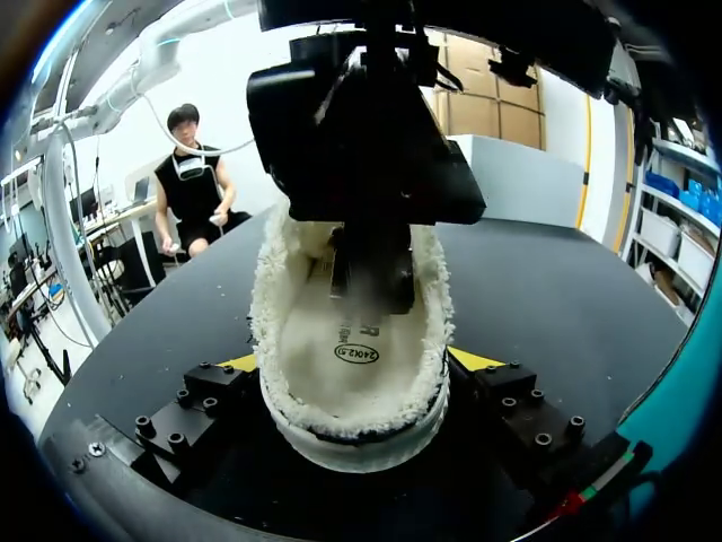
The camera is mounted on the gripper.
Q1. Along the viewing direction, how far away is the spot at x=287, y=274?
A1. 4.0in.

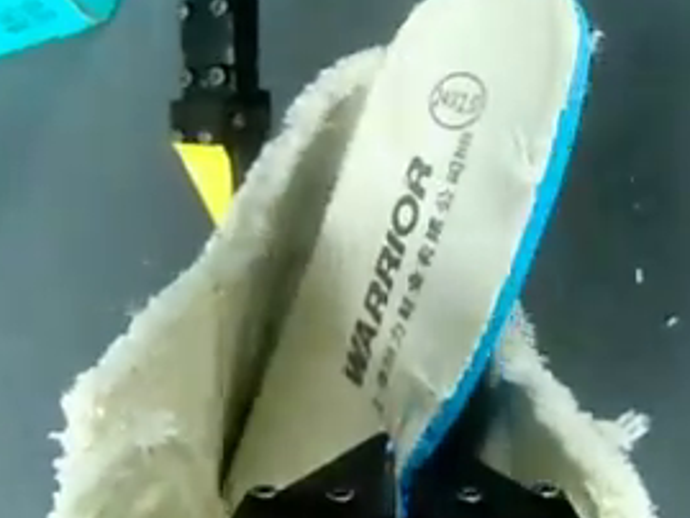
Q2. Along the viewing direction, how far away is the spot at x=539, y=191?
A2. 3.6in.

